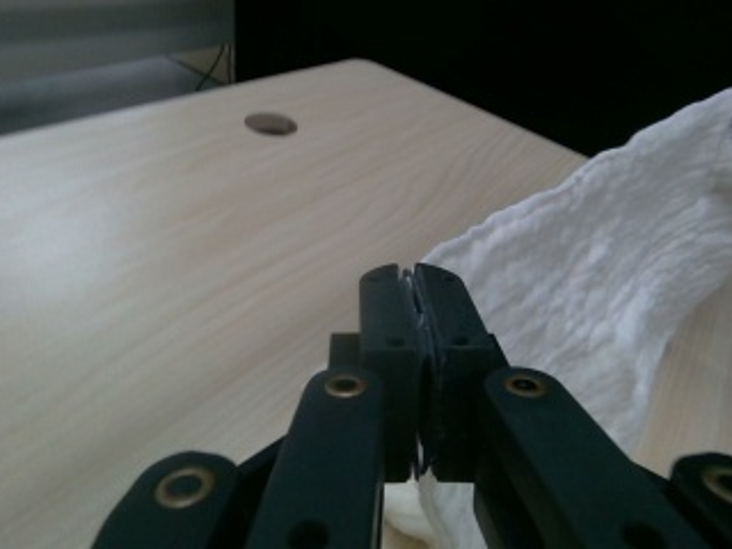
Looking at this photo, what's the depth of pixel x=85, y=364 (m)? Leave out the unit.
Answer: 0.235
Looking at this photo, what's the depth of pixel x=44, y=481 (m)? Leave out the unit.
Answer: 0.193
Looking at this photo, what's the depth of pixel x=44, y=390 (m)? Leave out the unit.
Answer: 0.221
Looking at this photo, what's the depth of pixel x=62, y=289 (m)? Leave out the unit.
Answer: 0.267
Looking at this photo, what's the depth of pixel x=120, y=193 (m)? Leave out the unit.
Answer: 0.340
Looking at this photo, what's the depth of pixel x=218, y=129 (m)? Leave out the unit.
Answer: 0.434
